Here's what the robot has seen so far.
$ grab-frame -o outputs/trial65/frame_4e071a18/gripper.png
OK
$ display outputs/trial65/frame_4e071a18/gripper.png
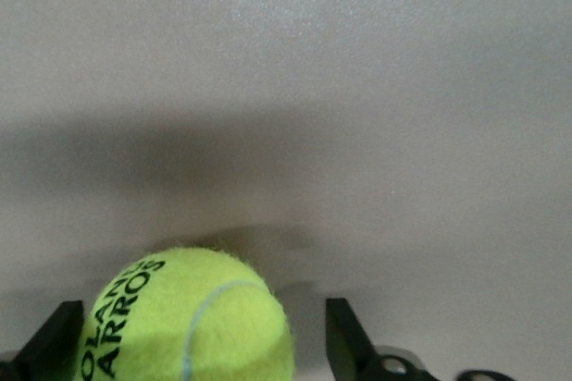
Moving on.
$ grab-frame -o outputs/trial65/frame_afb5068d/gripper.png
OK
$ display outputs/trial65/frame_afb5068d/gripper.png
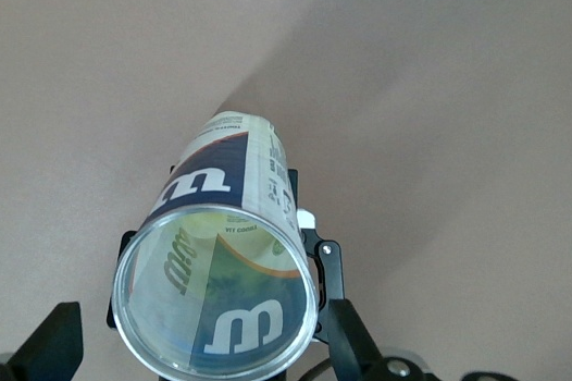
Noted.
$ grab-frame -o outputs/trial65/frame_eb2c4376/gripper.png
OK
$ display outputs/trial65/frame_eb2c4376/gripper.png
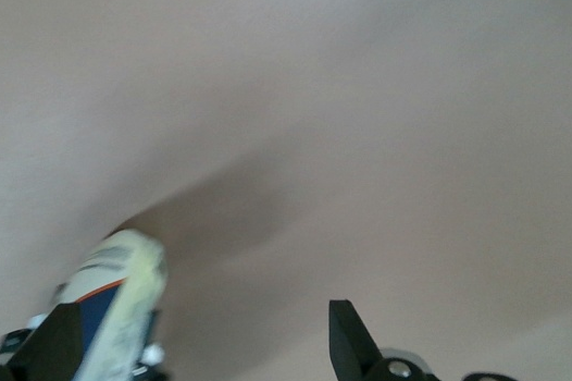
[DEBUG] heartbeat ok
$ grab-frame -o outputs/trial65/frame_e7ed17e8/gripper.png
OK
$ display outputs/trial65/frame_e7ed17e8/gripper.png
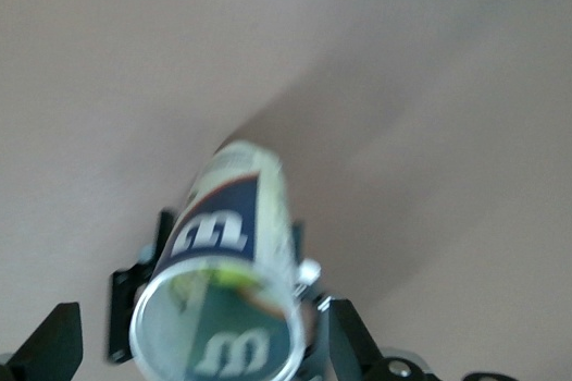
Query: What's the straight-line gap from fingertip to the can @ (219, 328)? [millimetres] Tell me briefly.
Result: Around 38 mm, I'd say.
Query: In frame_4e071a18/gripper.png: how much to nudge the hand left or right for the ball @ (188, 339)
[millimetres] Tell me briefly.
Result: Something like 2 mm to the left.
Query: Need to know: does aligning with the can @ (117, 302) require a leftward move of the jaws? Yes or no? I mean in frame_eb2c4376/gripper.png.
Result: yes
